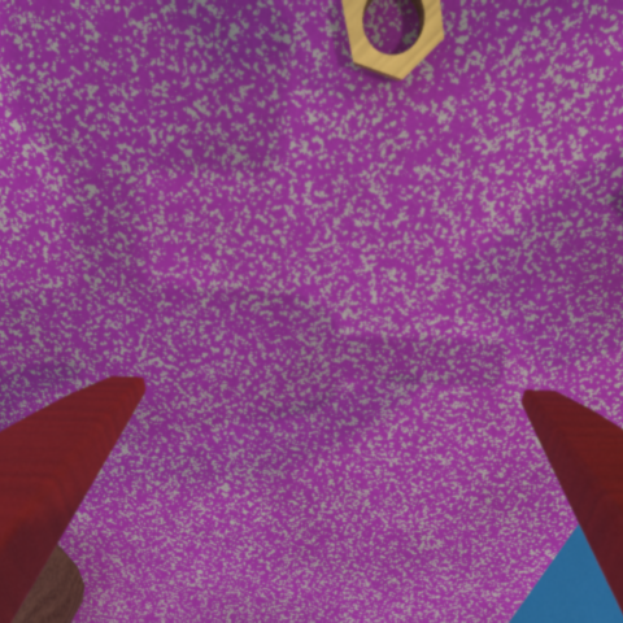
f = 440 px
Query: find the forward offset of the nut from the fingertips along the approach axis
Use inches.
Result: 0.6 inches.
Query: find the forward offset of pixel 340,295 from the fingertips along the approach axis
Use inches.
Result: 0.9 inches.
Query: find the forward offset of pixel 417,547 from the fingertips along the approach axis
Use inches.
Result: 0.7 inches.
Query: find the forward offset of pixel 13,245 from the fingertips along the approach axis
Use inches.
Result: 1.0 inches.
